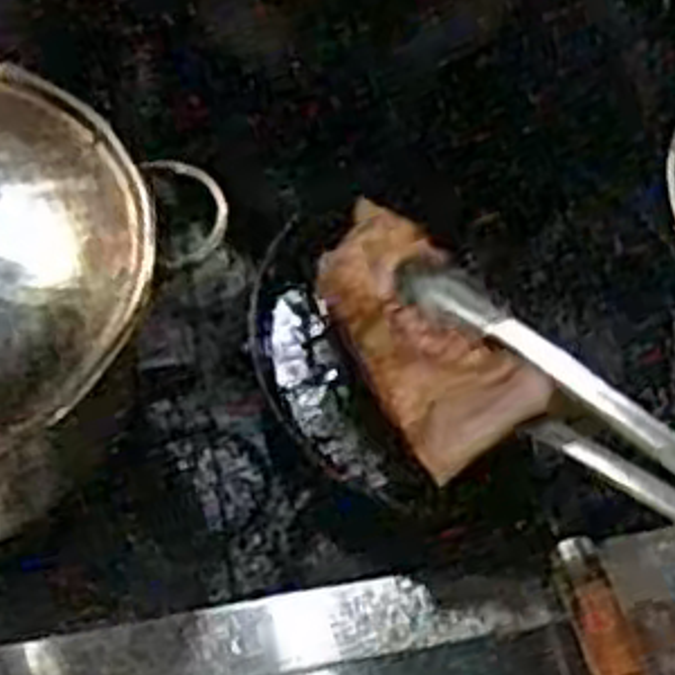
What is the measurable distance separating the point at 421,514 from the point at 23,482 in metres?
0.211

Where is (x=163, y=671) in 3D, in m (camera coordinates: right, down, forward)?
(-0.091, 0.174, 0.729)

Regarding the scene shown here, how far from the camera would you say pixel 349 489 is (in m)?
0.770

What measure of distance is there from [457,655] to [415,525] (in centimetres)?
7.4

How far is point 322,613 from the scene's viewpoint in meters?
0.747

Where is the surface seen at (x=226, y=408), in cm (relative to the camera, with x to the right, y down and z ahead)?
(-6.3, 4.0, 80.3)

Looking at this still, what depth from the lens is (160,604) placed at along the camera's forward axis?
0.743 metres

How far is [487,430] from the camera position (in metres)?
0.711

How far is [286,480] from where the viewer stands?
30.78 inches

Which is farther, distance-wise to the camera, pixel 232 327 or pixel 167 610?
pixel 232 327

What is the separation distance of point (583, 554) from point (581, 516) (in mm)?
41

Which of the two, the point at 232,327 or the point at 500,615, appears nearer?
the point at 500,615

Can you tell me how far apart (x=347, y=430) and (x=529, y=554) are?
0.122m

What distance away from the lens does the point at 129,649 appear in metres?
0.732

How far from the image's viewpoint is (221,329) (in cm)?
82.0

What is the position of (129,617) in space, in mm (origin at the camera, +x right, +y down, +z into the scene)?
(-109, 147, 738)

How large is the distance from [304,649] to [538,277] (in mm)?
276

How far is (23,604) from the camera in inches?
29.09

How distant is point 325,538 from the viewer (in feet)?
2.504

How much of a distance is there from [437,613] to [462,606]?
0.045 ft
